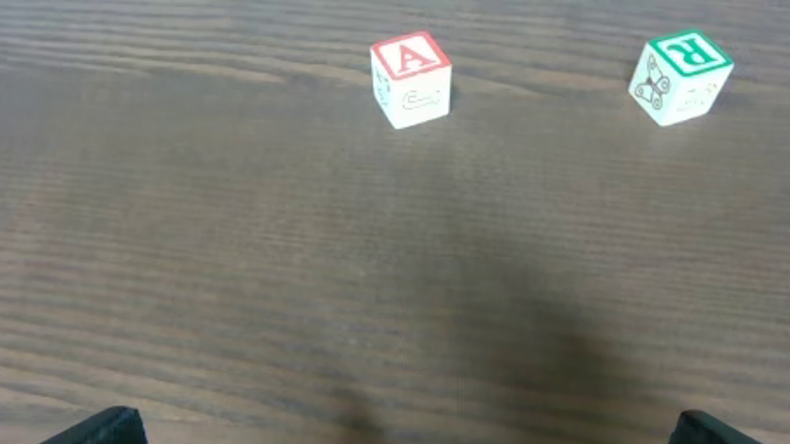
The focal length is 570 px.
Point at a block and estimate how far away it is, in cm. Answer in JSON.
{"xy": [410, 65], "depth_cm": 25.8}
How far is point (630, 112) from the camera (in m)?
0.281
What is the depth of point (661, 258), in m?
0.232
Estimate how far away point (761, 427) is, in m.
0.193
